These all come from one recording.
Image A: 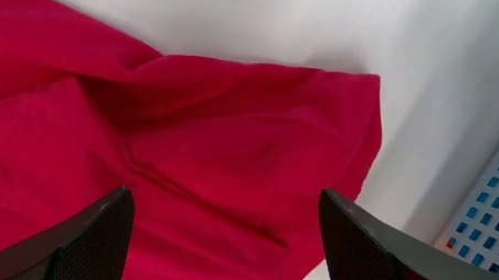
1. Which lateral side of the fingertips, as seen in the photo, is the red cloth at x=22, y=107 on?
left
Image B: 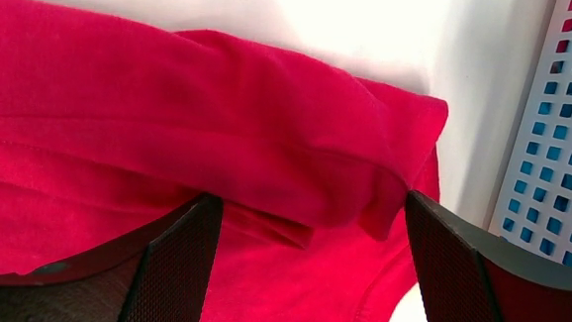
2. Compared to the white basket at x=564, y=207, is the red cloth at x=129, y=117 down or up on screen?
up
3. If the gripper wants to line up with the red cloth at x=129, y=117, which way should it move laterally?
left
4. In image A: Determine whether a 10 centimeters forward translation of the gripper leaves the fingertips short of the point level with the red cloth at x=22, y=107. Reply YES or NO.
NO
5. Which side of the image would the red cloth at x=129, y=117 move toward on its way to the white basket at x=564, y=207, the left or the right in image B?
right
